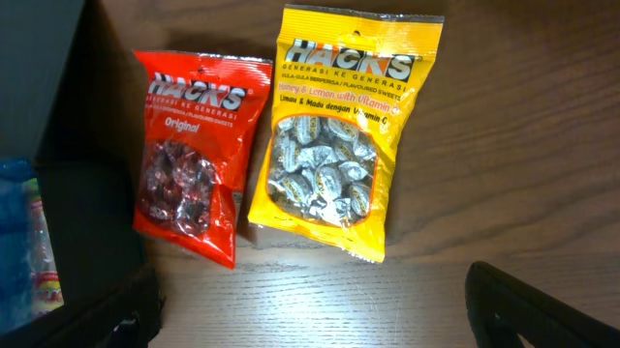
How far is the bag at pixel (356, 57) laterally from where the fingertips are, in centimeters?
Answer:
3.2cm to the right
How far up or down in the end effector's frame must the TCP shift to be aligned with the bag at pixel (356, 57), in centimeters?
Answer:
5.4cm up
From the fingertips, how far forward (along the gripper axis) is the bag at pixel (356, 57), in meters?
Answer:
0.157m
